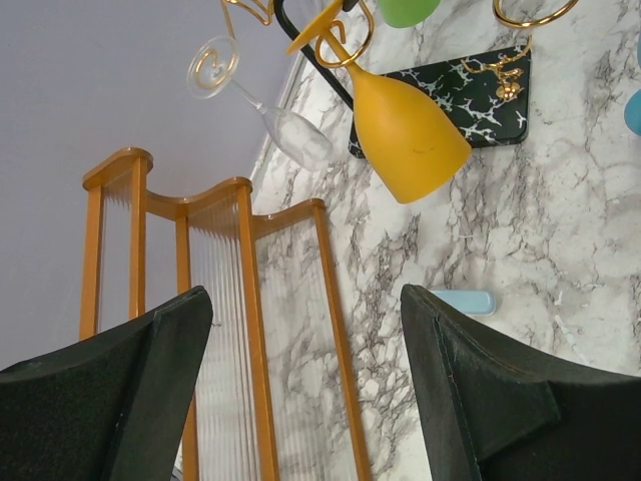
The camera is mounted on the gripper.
Query: How far away from the viewer does point (380,267) sit, in m? Answer in JSON.
Result: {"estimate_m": 0.585}
Query: How far away from the viewer does point (29,204) sit, in m? Answer in JSON.
Result: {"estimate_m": 0.504}
Query: How far away from the viewer does point (302,207) sit, in m? Answer in JSON.
Result: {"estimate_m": 0.643}
Query: How far away from the viewer does point (41,264) sit, in m? Answer in JSON.
Result: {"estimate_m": 0.532}
